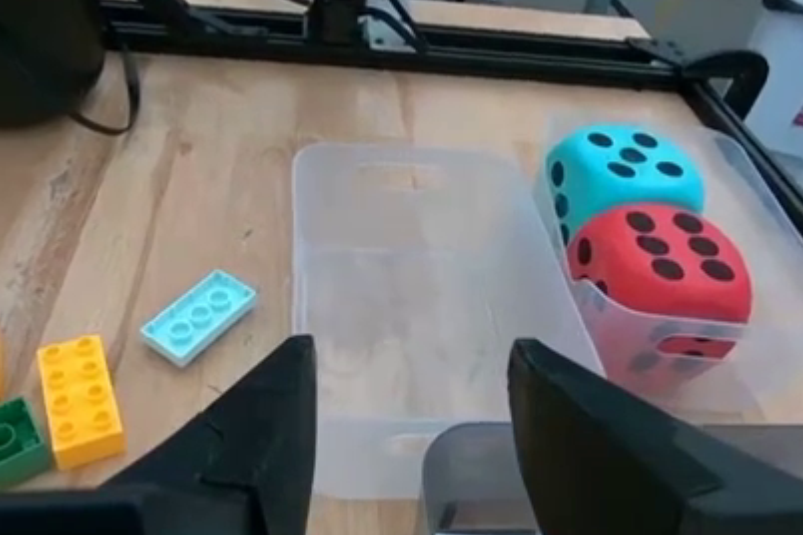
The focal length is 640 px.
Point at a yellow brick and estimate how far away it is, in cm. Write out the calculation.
Position in the image: (82, 412)
Opposite edges: (47, 409), (113, 393)
Size in the image = √((113 - 47)² + (409 - 393)²) = 68 px
Physical size ≈ 3.1 cm
Distance from the camera = focal length · physical size / size in the image = 640 · 3.1 / 68 = 29.2 cm
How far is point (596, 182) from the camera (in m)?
0.396
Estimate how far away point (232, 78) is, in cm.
59.3
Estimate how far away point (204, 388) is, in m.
0.350
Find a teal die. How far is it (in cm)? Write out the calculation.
Position in the image: (612, 168)
Opposite edges: (551, 191), (687, 158)
Size in the image = √((687 - 551)² + (191 - 158)²) = 140 px
Physical size ≈ 8.7 cm
Distance from the camera = focal length · physical size / size in the image = 640 · 8.7 / 140 = 39.8 cm
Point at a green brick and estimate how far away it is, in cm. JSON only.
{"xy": [6, 456], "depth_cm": 29.1}
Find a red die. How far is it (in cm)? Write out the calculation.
Position in the image: (656, 256)
Opposite edges: (631, 203), (697, 375)
Size in the image = √((697 - 631)² + (375 - 203)²) = 184 px
Physical size ≈ 10.2 cm
Distance from the camera = focal length · physical size / size in the image = 640 · 10.2 / 184 = 35.5 cm
